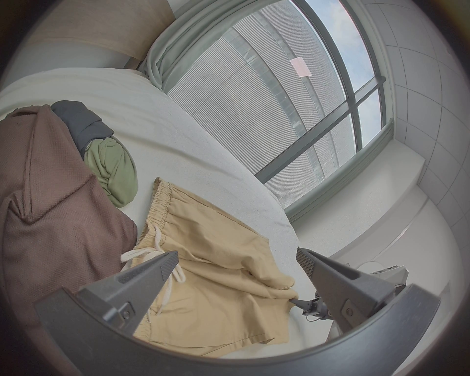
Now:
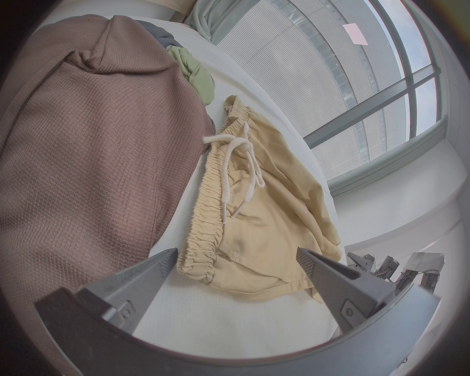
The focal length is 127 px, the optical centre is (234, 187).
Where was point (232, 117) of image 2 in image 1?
[147, 224]
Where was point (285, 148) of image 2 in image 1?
[203, 239]
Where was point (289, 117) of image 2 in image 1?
[240, 156]
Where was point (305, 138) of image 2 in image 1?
[260, 172]
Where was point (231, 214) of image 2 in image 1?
[156, 312]
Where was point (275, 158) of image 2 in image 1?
[195, 250]
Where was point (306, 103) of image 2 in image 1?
[254, 142]
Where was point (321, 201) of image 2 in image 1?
[255, 266]
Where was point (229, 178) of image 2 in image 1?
hidden
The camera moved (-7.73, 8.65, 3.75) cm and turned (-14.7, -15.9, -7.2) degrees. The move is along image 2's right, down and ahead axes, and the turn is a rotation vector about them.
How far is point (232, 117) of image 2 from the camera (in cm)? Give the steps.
In image 1: (147, 224)
Lens distortion: too large to triangulate
Depth ≈ 15.5 cm
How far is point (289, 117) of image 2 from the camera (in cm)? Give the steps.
In image 1: (240, 156)
Lens distortion: too large to triangulate
Depth ≈ 113.5 cm
